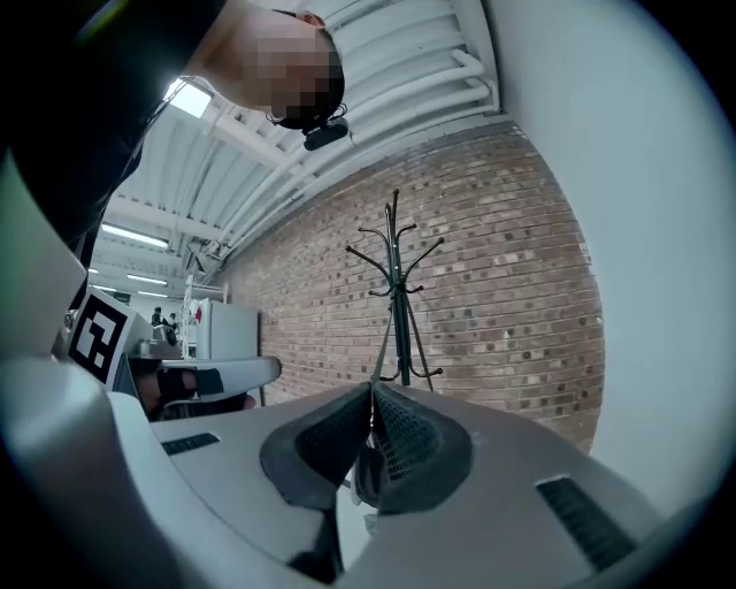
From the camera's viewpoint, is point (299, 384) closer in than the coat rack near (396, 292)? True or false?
false

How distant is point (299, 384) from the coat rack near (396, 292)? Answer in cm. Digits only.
121.3

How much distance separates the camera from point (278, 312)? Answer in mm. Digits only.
1546

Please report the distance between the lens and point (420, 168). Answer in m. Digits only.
1.020

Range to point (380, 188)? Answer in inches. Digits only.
45.7

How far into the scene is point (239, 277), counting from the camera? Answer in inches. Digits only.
87.5

